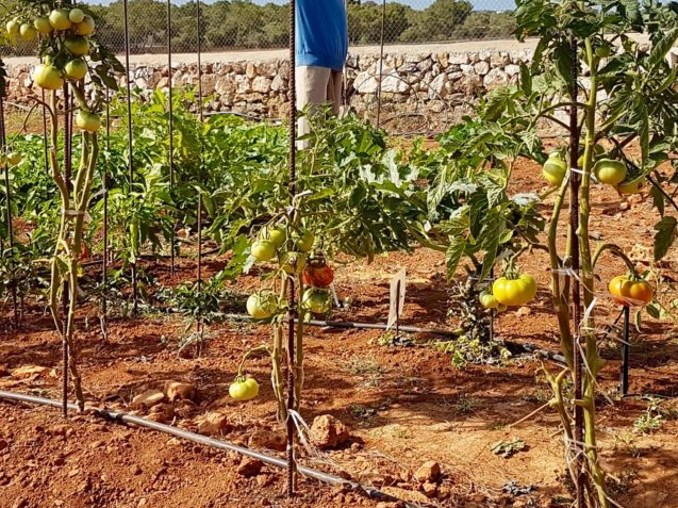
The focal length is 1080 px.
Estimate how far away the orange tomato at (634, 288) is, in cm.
241.2
